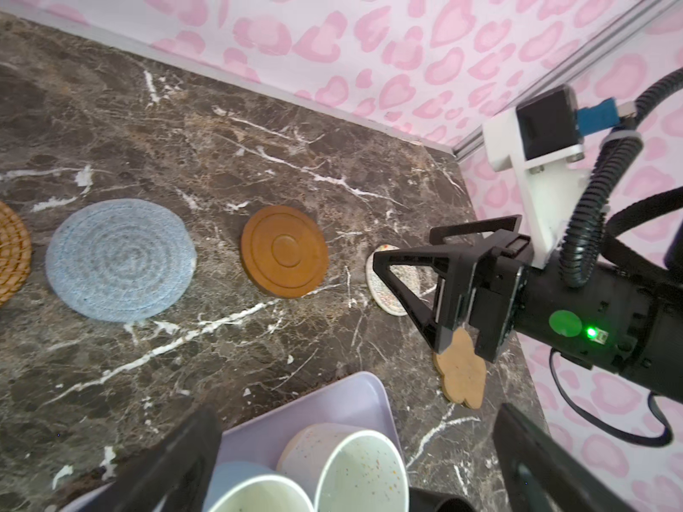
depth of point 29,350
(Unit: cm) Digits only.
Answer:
21.9
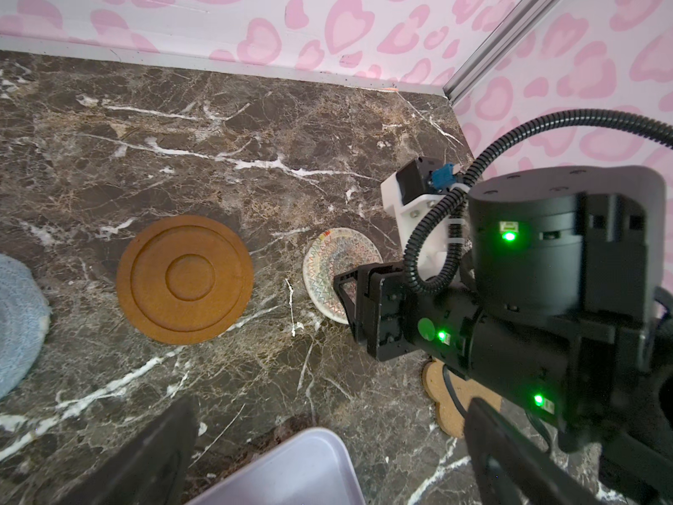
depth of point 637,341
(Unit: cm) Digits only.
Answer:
11.1
